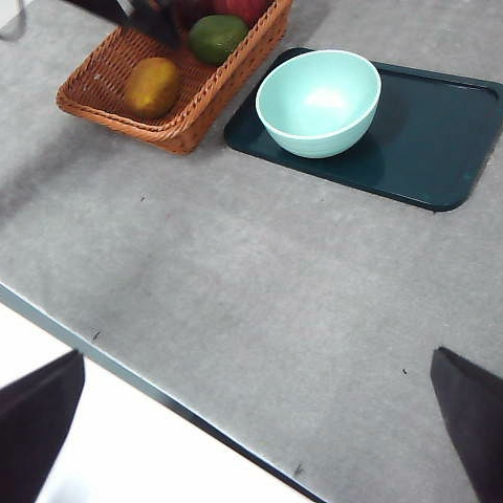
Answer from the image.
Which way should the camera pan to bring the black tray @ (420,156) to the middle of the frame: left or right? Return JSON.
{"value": "right"}
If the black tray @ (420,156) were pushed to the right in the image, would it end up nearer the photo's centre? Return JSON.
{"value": "no"}
